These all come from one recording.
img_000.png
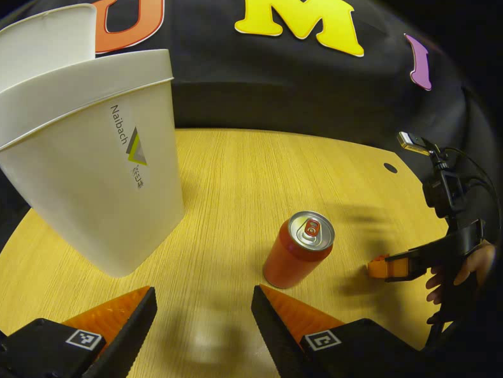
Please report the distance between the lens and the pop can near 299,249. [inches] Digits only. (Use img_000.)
7.2
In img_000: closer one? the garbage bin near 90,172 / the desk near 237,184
garbage bin
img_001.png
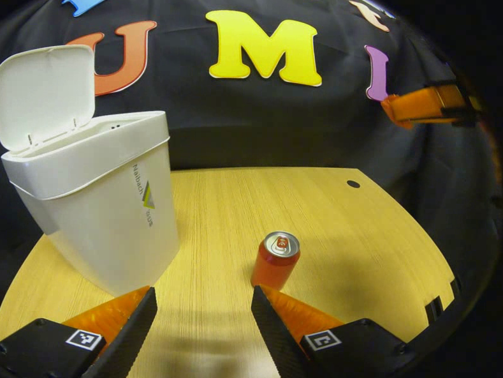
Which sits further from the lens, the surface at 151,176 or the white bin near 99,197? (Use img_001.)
surface at 151,176
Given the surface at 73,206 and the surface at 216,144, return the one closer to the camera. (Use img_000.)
surface at 73,206
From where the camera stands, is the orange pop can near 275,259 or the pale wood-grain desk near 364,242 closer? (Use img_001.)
orange pop can
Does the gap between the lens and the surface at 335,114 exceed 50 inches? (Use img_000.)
no
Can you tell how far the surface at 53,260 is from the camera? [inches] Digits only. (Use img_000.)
7.6
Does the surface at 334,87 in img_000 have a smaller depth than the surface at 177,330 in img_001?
no
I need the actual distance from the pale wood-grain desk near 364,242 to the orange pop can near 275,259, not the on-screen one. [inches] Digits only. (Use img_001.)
11.9
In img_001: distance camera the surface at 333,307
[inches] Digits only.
10.8
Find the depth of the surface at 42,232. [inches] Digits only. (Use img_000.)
8.9
